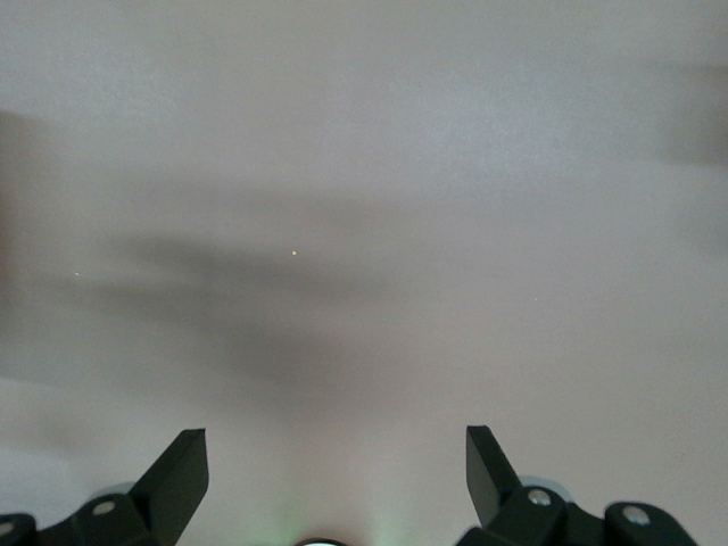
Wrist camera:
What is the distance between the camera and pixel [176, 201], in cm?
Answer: 57.4 cm
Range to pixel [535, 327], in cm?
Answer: 56.3 cm
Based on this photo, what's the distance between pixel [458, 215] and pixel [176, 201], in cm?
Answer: 36.4 cm
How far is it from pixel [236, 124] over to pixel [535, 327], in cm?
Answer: 45.4 cm
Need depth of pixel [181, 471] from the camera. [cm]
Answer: 12.8 cm
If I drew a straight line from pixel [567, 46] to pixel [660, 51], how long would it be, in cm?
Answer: 9.7 cm
